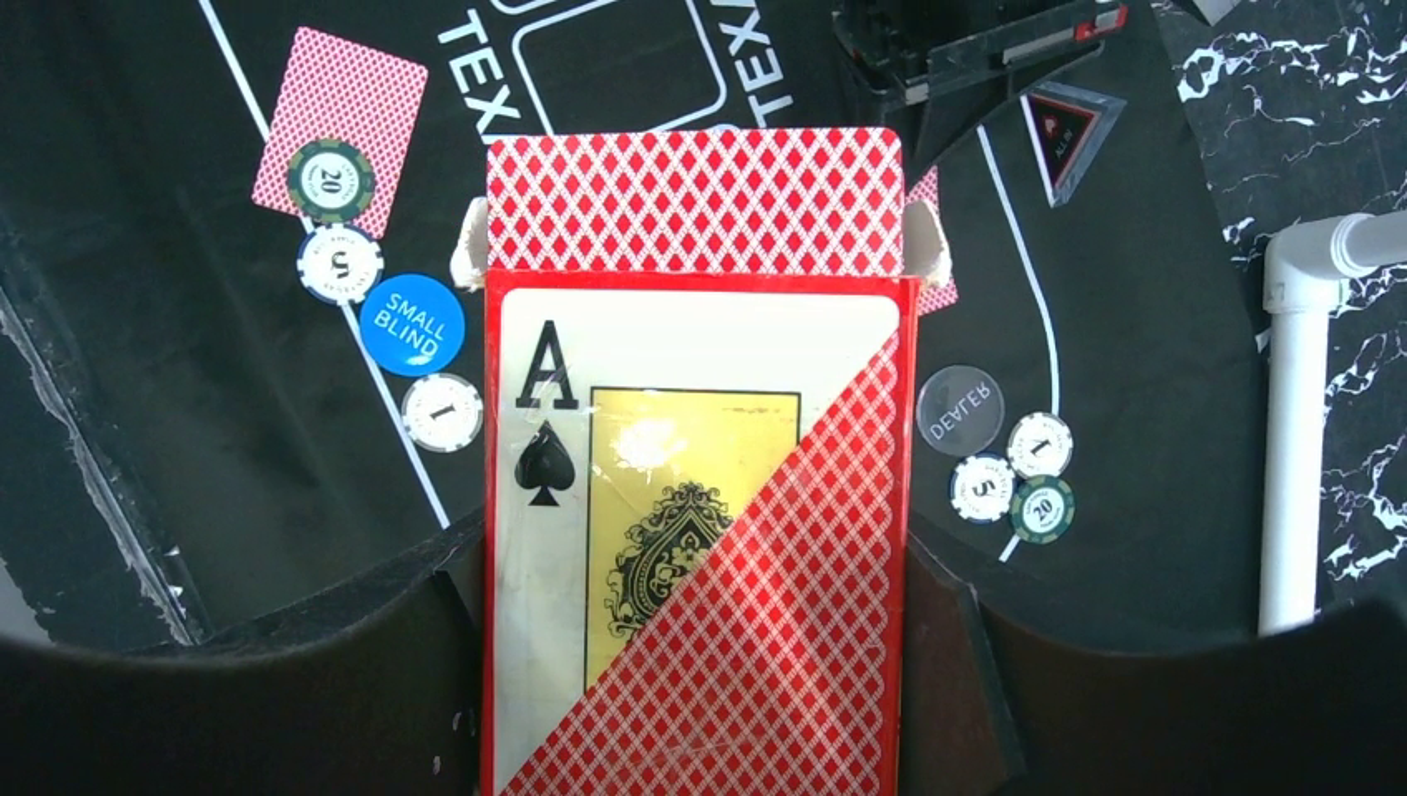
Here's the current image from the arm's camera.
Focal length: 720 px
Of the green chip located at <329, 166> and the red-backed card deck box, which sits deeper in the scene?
the green chip

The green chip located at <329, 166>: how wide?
1.6in

